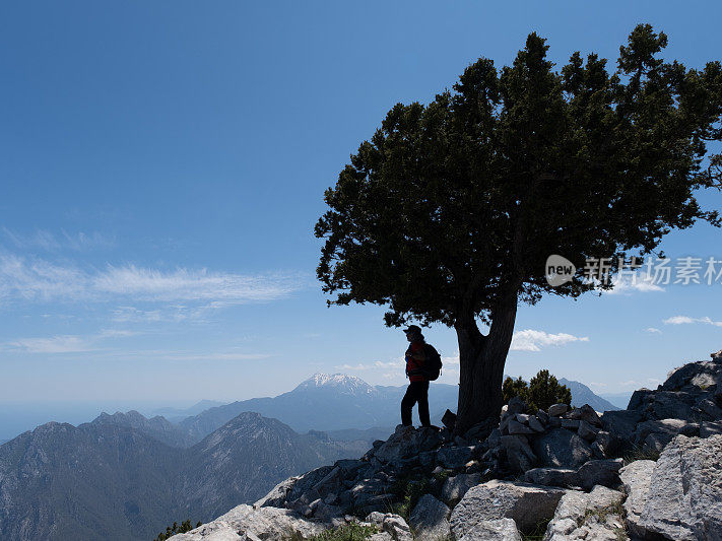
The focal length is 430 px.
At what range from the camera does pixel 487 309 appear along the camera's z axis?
20442 millimetres

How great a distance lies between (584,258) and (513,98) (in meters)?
7.30

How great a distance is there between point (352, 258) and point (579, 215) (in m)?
8.84

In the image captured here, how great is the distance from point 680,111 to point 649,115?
6.63ft

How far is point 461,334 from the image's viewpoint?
18.3 metres

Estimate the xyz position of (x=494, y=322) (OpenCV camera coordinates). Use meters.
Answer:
(5.49, 2.12, 17.43)

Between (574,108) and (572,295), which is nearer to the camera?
(574,108)

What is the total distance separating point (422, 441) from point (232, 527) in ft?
26.0

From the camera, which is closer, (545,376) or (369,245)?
(369,245)

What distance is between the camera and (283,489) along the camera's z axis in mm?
15208

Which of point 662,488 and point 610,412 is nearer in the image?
point 662,488

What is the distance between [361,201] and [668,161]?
11.0m

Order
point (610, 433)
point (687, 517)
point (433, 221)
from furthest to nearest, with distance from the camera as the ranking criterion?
point (433, 221) > point (610, 433) > point (687, 517)

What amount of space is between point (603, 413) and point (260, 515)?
10.8m

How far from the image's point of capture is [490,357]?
1697 cm

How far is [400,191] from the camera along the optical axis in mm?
16064

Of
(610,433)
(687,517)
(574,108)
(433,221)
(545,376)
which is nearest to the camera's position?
(687,517)

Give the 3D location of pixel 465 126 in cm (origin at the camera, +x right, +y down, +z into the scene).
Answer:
(388, -533, 1567)

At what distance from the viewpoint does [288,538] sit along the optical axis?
9.49 metres

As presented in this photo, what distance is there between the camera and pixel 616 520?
6794 millimetres

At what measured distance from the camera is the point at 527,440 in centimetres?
1208

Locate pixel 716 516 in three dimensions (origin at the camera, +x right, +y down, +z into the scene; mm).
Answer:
(4358, 3008, 5170)

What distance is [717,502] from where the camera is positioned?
527cm
